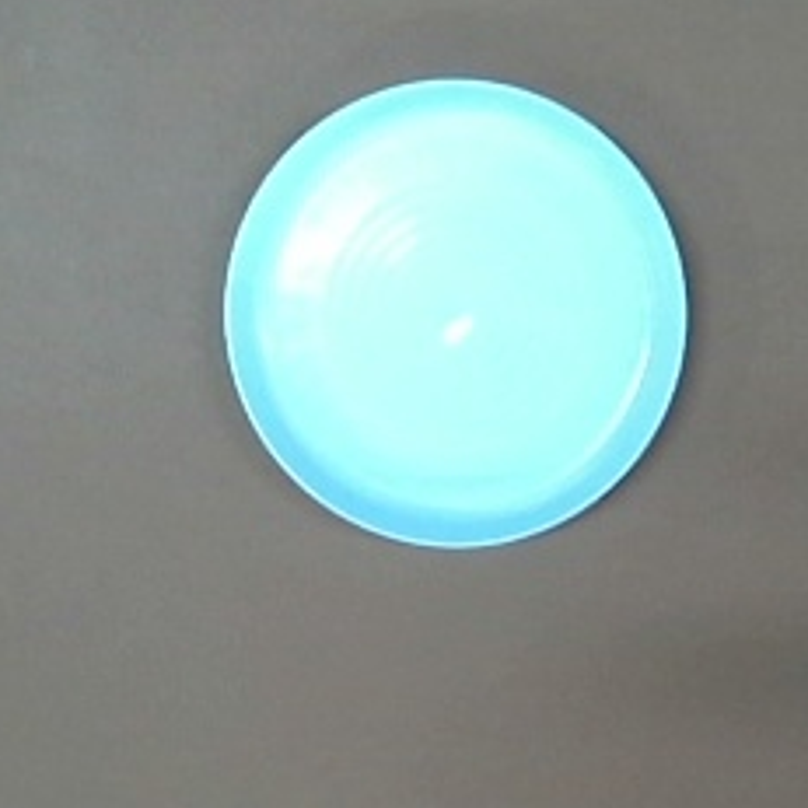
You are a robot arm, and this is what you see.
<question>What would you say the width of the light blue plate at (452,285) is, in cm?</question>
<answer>18.4 centimeters</answer>
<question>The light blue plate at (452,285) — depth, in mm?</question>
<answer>551 millimeters</answer>
